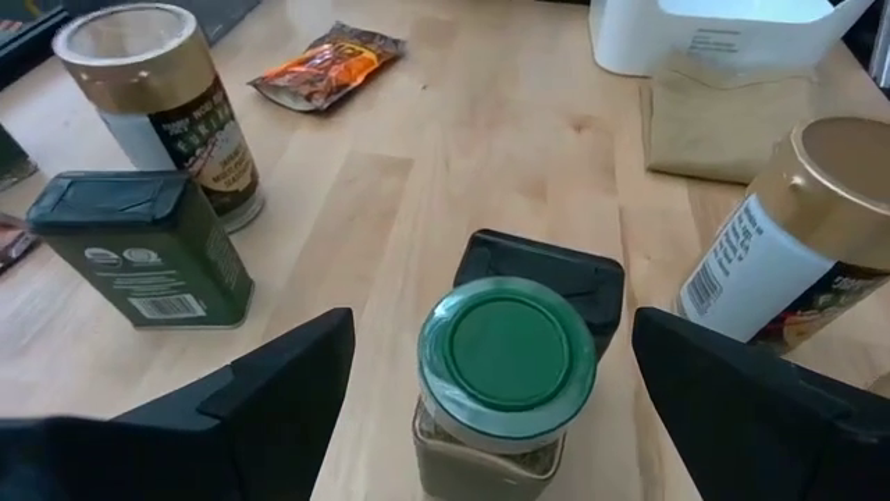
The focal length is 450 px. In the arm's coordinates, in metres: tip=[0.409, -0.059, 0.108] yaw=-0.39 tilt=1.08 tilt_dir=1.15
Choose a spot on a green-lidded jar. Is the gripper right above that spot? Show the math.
Green-lidded jar: at (505, 345)
Where the gripper would land: (488, 344)
Gap right in the image ≈ 0.004 m
Gap up in the image ≈ 0.000 m
Image right, in the arm's axes = (cos(yaw), sin(yaw)) = (cos(-0.39), sin(-0.39)) = (0.925, -0.380)
Image up, in the arm's axes = (-sin(yaw), cos(yaw)) = (0.380, 0.925)
Move = gap right × image right + gap up × image up = 0.004 × (0.925, -0.380) + 0.000 × (0.380, 0.925) = (0.004, -0.002) m
New position = tip + move = (0.409, -0.059) + (0.004, -0.002) = (0.413, -0.061) m
Length of the move = √(0.004² + (-0.002)²) = 0.004 m
Lined up (within 0.02 m)? 0.004 < 0.02, so yes
